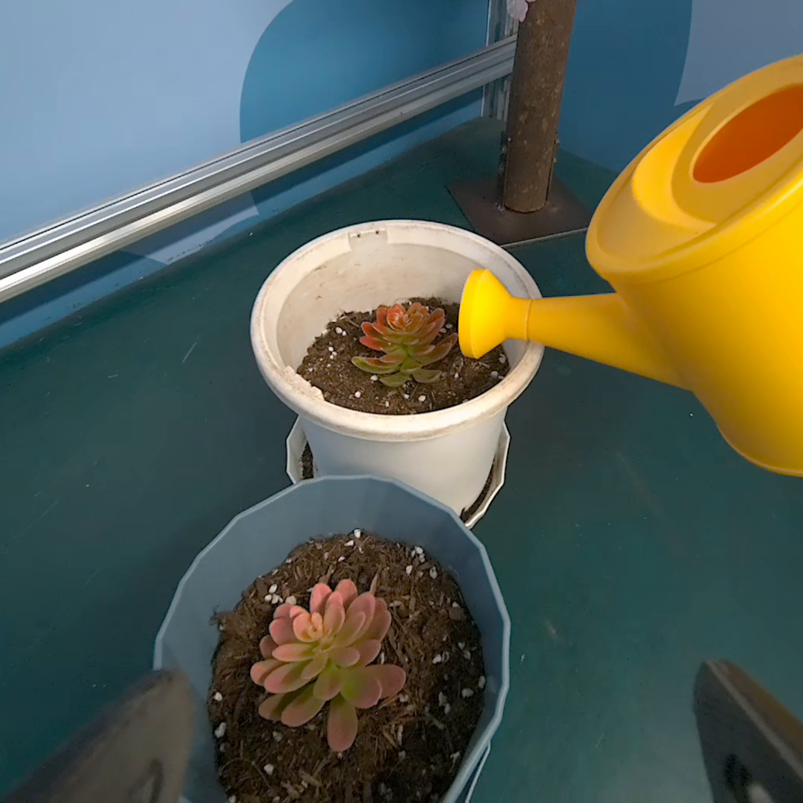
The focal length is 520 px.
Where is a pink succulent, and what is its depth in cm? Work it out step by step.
Pixel: (322, 643)
Opposite edges: (270, 626), (401, 689)
Apparent size = sqrt((401 - 270)^2 + (689 - 626)^2) = 145 px
Physical size: about 6.3 cm
Depth = focal length * physical size / apparent size = 520 * 6.3 / 145 = 22.6 cm
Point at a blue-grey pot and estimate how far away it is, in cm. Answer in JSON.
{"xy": [332, 504], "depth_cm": 25.6}
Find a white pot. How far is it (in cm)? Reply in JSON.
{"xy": [399, 259], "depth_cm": 34.8}
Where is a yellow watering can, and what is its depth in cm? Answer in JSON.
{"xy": [760, 249], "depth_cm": 15.4}
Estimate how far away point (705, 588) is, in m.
0.34
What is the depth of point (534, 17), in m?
0.47
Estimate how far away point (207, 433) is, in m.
0.41
